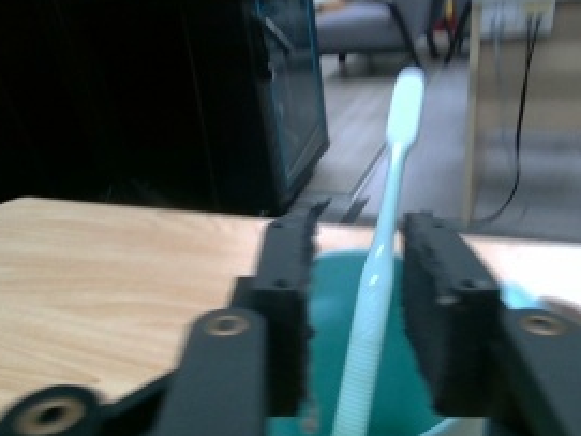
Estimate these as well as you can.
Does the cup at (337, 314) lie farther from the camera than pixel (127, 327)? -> no
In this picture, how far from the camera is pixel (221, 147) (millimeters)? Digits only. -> 1483
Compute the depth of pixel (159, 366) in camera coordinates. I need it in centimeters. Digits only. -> 28
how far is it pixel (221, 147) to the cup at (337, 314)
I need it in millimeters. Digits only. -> 1345
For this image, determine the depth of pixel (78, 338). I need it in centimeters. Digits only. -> 31
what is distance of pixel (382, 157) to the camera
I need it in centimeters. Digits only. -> 210
